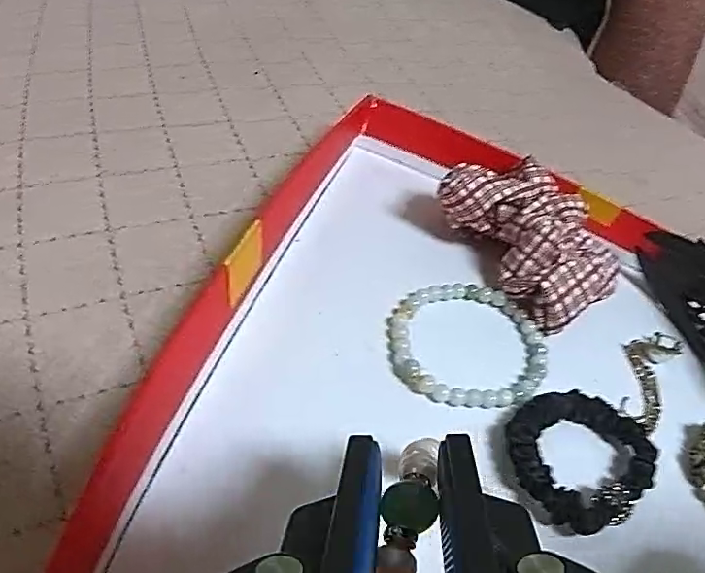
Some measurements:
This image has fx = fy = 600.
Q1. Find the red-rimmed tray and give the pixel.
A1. x=145, y=399

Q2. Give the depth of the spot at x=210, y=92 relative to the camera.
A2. 30.2 centimetres

